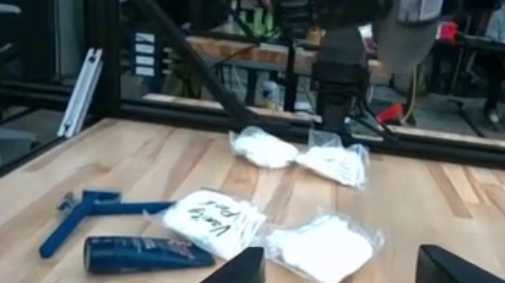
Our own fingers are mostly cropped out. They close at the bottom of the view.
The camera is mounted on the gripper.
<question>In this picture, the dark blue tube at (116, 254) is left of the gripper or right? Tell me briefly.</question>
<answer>Looks like left.</answer>
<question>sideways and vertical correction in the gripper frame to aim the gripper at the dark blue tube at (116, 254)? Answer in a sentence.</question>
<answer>You'd move 16.0 centimetres to the left and 12.1 centimetres down.</answer>
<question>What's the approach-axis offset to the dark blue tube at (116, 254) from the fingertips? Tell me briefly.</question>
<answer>Close to 23.4 centimetres.</answer>
